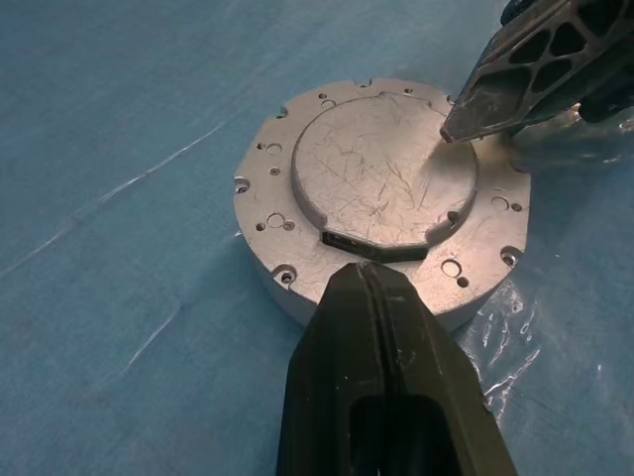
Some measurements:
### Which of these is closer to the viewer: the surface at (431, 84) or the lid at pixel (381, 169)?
the lid at pixel (381, 169)

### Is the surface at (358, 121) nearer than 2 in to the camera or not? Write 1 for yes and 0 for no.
0

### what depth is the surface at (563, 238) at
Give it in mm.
about 151 mm

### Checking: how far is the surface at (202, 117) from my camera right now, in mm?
about 203 mm

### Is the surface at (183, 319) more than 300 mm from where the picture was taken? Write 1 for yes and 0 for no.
0

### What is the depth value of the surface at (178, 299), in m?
about 0.15 m

